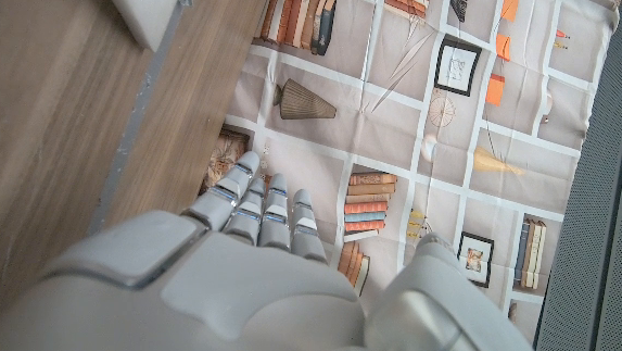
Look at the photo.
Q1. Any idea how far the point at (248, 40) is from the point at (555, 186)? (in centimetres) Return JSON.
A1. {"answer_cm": 82.6}

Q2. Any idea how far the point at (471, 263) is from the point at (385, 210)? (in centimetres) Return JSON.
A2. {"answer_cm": 25.8}

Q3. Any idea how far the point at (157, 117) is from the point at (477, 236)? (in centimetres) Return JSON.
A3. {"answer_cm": 69.4}

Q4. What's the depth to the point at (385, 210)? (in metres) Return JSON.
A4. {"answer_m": 0.560}

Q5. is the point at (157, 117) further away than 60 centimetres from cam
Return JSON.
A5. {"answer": false}

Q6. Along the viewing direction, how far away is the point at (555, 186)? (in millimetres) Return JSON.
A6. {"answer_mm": 635}

